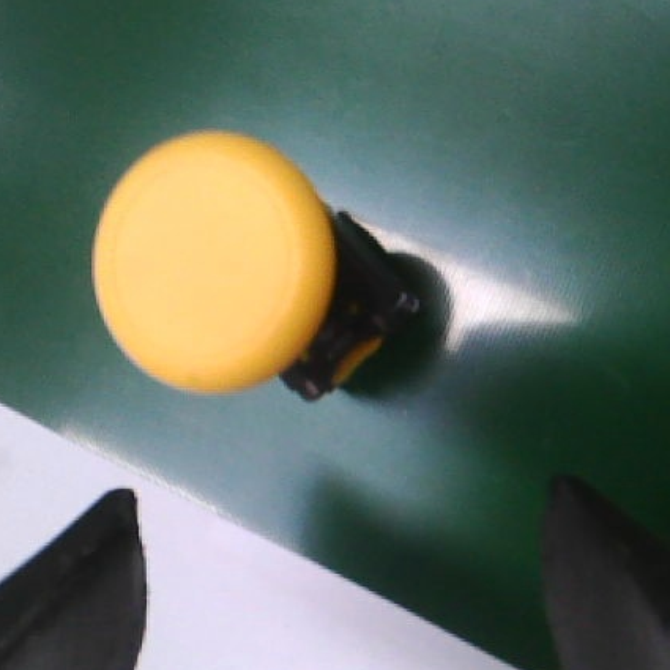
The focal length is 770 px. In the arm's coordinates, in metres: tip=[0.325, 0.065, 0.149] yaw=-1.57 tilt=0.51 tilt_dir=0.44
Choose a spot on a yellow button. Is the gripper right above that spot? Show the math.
Yellow button: at (215, 256)
Going straight down, the gripper lands at: (422, 493)
Offset right in the image ≈ -0.018 m
Offset up in the image ≈ 0.042 m
Image right, in the arm's axes = (cos(yaw), sin(yaw)) = (cos(-1.57), sin(-1.57)) = (0.001, -1.000)
Image up, in the arm's axes = (-sin(yaw), cos(yaw)) = (1.000, 0.001)
Move = offset right * image right + offset up * image up = -0.018 * (0.001, -1.000) + 0.042 * (1.000, 0.001) = (0.042, 0.018) m
Target = tip + move = (0.325, 0.065) + (0.042, 0.018) = (0.367, 0.083) m
Distance to move = sqrt(0.042^2 + 0.018^2) = 0.046 m
Lined up (within 0.02 m)? 0.046 >= 0.02, so no
